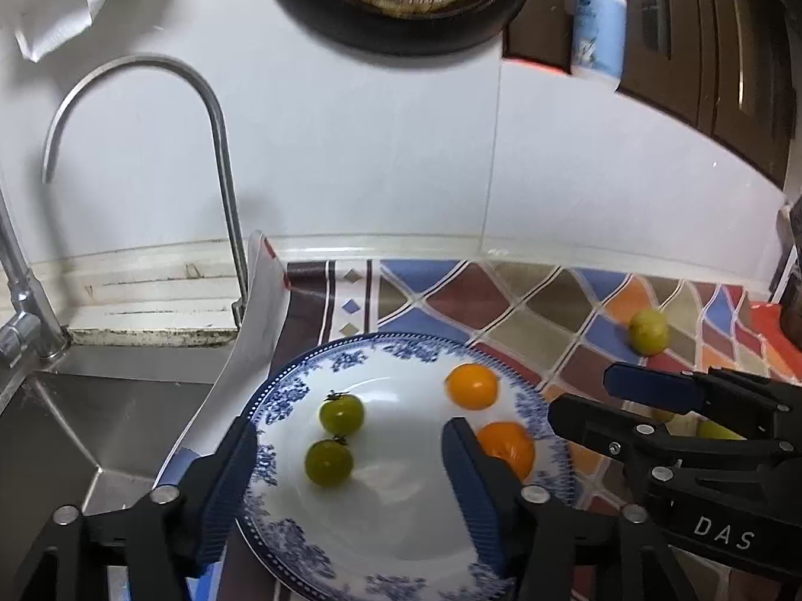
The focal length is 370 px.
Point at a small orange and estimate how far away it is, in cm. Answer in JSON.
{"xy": [470, 383], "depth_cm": 23.5}
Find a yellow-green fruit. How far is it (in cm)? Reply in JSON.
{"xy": [648, 333], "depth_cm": 26.6}
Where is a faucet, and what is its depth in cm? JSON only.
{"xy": [134, 60], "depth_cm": 13.3}
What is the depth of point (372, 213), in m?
0.335
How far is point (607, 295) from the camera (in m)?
0.336
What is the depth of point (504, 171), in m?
0.302
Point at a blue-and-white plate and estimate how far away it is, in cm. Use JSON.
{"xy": [378, 546], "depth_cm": 16.8}
